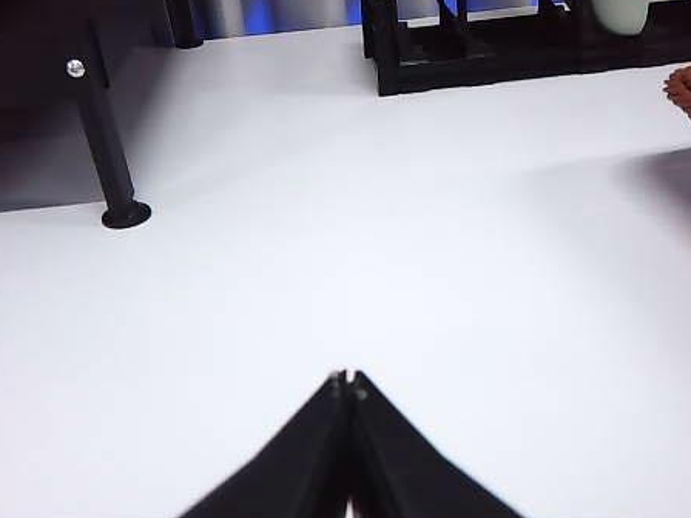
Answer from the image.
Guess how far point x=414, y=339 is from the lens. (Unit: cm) 30.7 cm
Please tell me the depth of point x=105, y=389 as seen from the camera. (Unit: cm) 29.5 cm
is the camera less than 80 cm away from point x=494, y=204 yes
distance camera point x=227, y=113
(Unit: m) 0.556 m
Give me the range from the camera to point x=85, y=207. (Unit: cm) 43.5 cm
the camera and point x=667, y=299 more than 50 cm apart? no
